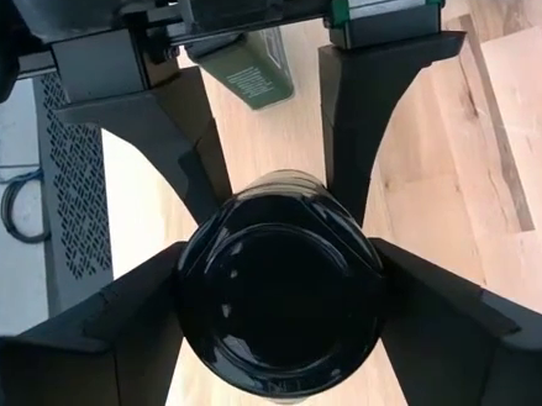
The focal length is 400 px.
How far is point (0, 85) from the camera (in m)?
0.099
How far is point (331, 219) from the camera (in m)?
0.081
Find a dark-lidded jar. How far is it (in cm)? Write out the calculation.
Position in the image: (280, 281)
Edges: (216, 213), (347, 376)
Size in pixels = sqrt((347 - 216)^2 + (376 - 213)^2) = 209 px
True size ≈ 4.2 cm
Depth = focal length * true size / size in pixels = 400 * 4.2 / 209 = 8.0 cm
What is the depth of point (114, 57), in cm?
10.1
